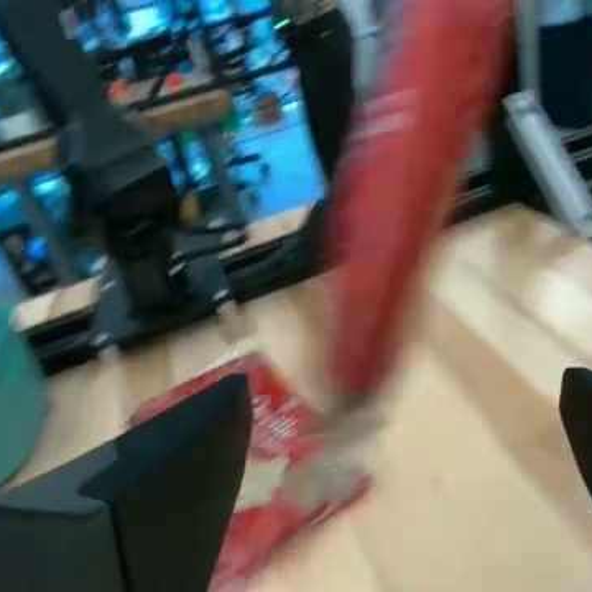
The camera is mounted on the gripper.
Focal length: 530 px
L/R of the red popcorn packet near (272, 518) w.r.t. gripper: Left.
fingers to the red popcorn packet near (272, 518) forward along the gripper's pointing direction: 12.5 centimeters.
